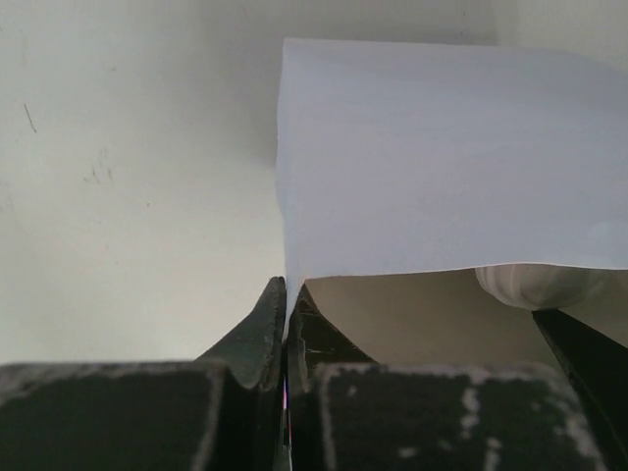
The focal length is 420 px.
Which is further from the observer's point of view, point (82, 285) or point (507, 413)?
point (82, 285)

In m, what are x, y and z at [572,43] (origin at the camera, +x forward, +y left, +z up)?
(0.373, -0.222, 0.165)

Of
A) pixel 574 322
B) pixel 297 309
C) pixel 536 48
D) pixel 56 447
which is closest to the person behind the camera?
pixel 56 447

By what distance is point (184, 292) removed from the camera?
37.5 cm

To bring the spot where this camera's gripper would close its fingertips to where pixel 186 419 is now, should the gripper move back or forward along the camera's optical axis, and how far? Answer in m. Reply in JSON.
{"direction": "back", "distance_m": 0.118}

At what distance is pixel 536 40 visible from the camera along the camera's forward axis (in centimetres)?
37.1

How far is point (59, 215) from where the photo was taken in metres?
0.359

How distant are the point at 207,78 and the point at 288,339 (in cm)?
31.8

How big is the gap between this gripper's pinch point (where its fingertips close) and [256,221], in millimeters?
229

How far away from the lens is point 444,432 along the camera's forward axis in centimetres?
3.1

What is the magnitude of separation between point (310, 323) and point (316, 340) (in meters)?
0.010

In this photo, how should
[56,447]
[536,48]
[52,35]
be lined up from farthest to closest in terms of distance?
[536,48]
[52,35]
[56,447]

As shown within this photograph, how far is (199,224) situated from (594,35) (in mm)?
378

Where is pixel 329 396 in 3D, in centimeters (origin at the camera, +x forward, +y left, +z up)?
(3.4, -0.1, -1.3)

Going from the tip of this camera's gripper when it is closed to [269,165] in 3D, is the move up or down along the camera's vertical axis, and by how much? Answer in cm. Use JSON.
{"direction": "up", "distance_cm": 8.0}

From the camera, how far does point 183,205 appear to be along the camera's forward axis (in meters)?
0.366

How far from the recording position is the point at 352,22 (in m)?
0.359

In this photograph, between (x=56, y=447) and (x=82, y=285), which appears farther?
(x=82, y=285)

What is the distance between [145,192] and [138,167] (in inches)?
0.90

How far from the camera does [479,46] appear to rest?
368 mm

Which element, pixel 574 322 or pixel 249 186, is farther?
pixel 249 186

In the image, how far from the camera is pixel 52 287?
14.39 inches

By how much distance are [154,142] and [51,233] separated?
123mm

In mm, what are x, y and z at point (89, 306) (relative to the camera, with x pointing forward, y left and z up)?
(370, 204, -65)

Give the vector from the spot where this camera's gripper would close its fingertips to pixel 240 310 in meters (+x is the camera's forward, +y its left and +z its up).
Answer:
(0.231, 0.057, -0.050)

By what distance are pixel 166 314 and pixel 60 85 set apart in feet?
0.716

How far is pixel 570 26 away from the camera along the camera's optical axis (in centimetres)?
37.2
